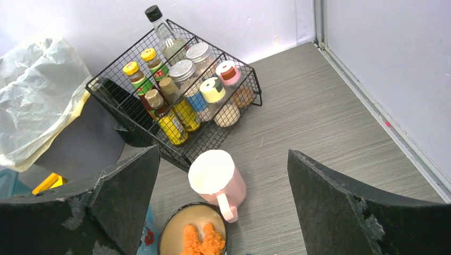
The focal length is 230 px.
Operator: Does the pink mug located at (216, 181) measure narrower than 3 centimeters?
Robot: No
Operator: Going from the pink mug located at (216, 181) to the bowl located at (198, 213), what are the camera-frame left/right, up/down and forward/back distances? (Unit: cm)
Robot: Left by 3.6 centimeters, down by 7.0 centimeters, forward by 5.0 centimeters
